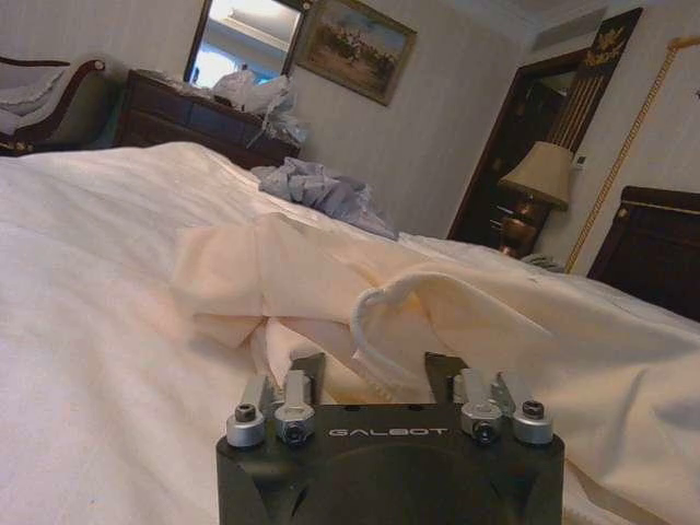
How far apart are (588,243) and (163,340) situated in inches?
98.87

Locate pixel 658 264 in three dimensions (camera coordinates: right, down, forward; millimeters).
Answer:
(1353, -15, 1894)

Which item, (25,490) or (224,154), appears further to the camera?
(224,154)

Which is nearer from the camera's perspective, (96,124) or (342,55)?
(96,124)

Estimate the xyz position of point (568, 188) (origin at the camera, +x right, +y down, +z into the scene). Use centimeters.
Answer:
(123.9, -45.5, 247.2)

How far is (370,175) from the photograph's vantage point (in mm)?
3526

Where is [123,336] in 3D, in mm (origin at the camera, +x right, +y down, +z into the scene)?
(-117, 35, 217)

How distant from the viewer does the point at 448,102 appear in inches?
137.84

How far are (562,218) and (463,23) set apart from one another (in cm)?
184.4

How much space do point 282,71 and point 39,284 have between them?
328.4 centimetres

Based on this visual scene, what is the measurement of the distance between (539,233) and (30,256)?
2.842 m

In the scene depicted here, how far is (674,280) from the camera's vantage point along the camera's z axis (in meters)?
1.813

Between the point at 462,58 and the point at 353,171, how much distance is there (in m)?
1.243

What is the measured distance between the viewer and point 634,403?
0.251m

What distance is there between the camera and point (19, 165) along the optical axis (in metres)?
0.453

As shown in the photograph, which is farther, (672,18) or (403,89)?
(403,89)

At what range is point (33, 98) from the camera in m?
2.389

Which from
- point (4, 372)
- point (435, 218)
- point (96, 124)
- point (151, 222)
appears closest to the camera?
point (4, 372)

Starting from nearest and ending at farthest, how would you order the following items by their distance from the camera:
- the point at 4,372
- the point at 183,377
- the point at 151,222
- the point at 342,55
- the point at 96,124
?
the point at 4,372 → the point at 183,377 → the point at 151,222 → the point at 96,124 → the point at 342,55

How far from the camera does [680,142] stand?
6.561ft

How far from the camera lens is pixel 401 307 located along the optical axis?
9.49 inches

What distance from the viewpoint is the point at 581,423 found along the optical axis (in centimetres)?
24.1

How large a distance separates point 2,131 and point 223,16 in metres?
1.566
